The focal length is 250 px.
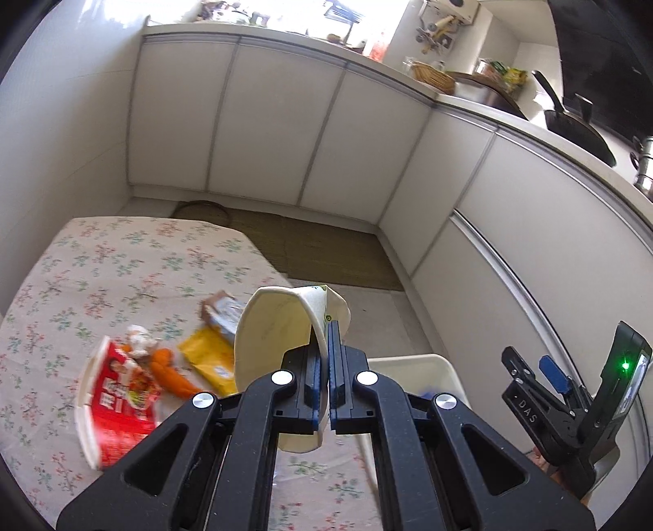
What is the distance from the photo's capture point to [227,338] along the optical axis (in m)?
0.306

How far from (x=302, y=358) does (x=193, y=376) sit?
258 millimetres

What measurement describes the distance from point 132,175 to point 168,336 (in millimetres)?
944

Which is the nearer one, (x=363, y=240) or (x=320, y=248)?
(x=320, y=248)

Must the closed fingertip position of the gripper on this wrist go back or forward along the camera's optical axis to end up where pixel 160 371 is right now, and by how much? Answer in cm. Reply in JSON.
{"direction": "forward", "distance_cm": 10.3}

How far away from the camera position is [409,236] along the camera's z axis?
0.951 meters

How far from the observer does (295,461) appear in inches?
9.07

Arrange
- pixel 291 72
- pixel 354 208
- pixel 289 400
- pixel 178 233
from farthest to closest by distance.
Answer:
pixel 354 208 > pixel 291 72 > pixel 178 233 > pixel 289 400

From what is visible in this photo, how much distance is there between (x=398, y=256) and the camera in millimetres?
1028

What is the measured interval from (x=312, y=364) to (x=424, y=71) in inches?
47.05

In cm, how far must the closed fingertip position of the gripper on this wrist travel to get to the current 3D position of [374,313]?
75.6

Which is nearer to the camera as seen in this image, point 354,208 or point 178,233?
point 178,233

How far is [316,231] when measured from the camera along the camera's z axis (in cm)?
111.7

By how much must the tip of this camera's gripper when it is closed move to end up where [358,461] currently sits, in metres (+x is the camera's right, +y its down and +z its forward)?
(0.041, 0.211, 0.118)

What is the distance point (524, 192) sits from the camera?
47.6 centimetres

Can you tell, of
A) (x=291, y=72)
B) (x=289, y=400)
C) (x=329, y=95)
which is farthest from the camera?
(x=329, y=95)

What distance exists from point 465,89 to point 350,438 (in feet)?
3.516

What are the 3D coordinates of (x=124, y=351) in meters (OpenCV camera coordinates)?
(-0.256, 0.106, 0.230)

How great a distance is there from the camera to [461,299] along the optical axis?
2.177ft

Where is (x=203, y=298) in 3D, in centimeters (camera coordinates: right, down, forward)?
(-19.4, 4.8, 36.1)

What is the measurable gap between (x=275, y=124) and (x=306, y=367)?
0.937 m

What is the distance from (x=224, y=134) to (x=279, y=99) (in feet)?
0.802

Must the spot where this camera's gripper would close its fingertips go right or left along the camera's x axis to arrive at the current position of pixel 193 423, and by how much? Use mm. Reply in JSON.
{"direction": "left", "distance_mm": 37}

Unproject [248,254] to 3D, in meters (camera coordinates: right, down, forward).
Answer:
(-0.151, -0.025, 0.473)

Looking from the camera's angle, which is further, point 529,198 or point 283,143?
point 283,143

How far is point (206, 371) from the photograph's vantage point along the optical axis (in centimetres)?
27.3

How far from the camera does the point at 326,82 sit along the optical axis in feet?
2.393
